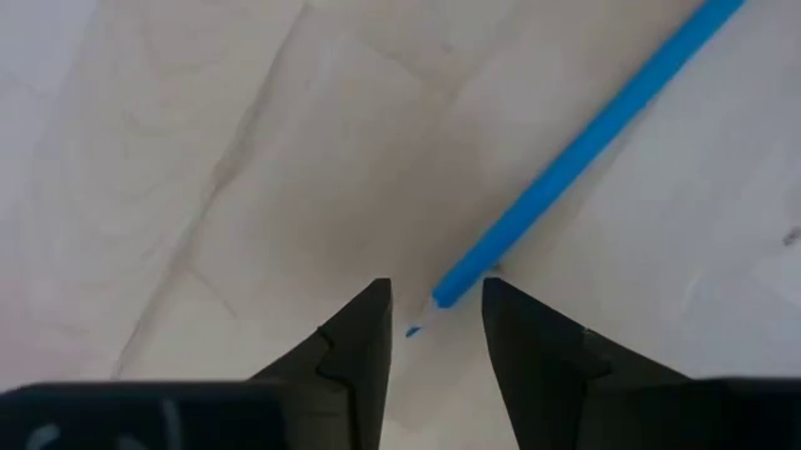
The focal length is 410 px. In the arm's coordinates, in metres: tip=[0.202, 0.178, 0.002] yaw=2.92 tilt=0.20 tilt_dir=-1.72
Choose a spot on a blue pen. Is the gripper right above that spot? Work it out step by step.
Blue pen: at (588, 149)
Spot straight below the gripper: (438, 287)
Error right in the picture ≈ 0.040 m
Error up in the picture ≈ 0.040 m
Picture right, in the arm's axes = (cos(yaw), sin(yaw)) = (cos(2.92), sin(2.92)) = (-0.976, 0.220)
Picture up, in the arm's axes = (-sin(yaw), cos(yaw)) = (-0.220, -0.976)
Move = error right × picture right + error up × picture up = 0.040 × (-0.976, 0.220) + 0.040 × (-0.220, -0.976) = (-0.048, -0.030) m
Target = tip + move = (0.202, 0.178) + (-0.048, -0.030) = (0.154, 0.148) m
Distance to move = √((-0.048)² + (-0.030)²) = 0.057 m
Lined up (within 0.02 m)? 0.057 ≥ 0.02, so no
